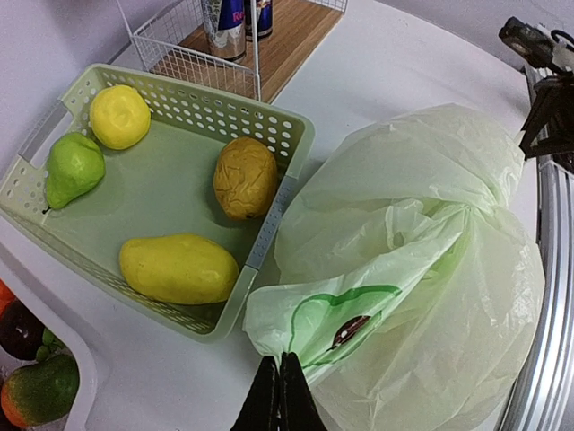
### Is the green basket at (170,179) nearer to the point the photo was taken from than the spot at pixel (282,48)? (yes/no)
Yes

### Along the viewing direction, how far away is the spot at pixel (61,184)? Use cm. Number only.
27.9

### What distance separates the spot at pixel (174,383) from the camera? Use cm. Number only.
25.2

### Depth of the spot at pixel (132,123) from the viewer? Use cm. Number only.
31.1

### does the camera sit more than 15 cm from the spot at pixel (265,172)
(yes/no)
Yes

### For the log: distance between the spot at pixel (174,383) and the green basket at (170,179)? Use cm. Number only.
21.9

